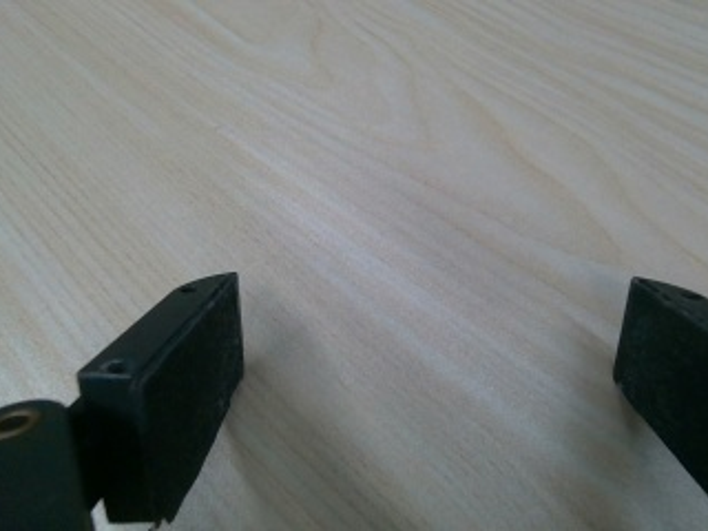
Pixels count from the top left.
| point (605, 226) range from camera | 11.6 centimetres |
| camera-to-point (346, 308) distance | 11.0 centimetres |
| camera range gap point (29, 253) over point (693, 441) | 5.5 centimetres |
